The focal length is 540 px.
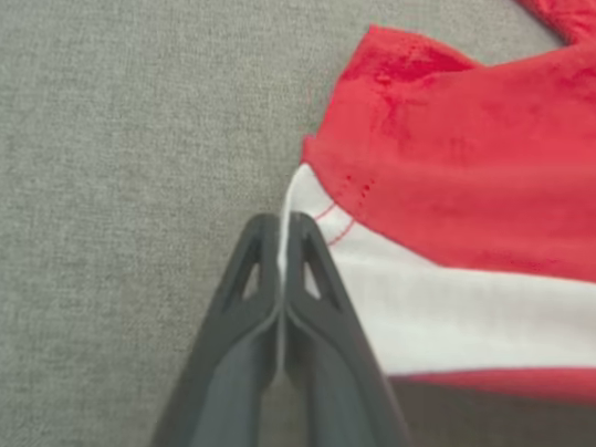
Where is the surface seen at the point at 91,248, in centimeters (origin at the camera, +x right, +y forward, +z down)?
(-5.5, 14.2, 0.7)

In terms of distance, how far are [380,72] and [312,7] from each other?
51mm

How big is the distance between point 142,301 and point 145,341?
10mm

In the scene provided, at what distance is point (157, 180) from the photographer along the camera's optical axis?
156 millimetres

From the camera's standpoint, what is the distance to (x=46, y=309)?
0.433 feet

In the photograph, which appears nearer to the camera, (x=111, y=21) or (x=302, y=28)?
(x=111, y=21)

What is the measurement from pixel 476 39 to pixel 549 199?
103 millimetres

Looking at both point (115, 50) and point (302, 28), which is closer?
point (115, 50)

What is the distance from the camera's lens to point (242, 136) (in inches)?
6.76

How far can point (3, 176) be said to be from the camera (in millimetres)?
146

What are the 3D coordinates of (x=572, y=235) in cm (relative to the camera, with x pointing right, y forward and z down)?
(7.8, 15.8, 0.3)

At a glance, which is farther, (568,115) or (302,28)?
(302,28)

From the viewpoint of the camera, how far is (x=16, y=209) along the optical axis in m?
0.141

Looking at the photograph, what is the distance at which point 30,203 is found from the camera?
143 millimetres

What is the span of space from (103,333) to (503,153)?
0.132 metres

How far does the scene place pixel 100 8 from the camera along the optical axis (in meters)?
0.192

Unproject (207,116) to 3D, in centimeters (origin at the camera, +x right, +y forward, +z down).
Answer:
(-2.9, 17.3, -3.5)

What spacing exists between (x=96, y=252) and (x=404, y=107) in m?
0.107

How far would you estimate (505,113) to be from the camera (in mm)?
183

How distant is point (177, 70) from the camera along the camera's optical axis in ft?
0.594

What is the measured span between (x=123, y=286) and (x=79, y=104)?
64 millimetres
